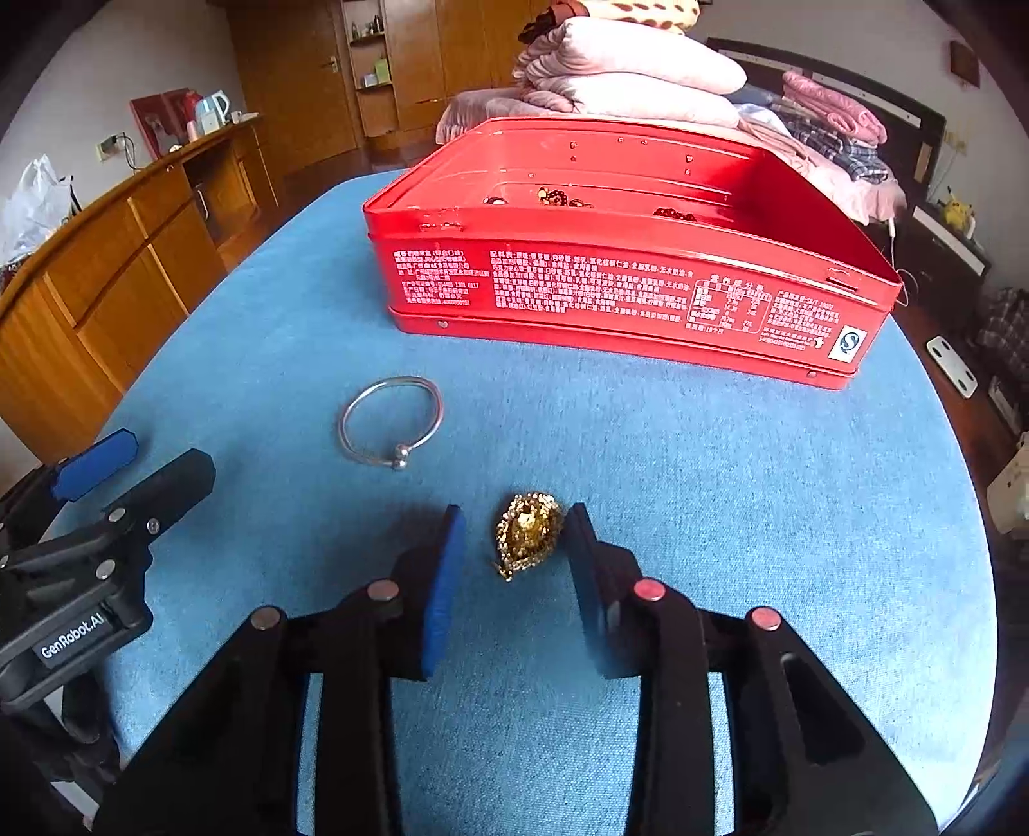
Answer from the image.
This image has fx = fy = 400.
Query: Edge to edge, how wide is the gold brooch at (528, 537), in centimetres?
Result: 2.0 cm
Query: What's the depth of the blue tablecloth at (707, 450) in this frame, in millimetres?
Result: 138 mm
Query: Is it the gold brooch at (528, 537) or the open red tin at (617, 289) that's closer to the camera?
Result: The gold brooch
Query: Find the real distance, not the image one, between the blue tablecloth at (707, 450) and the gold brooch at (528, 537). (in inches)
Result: 3.0 in
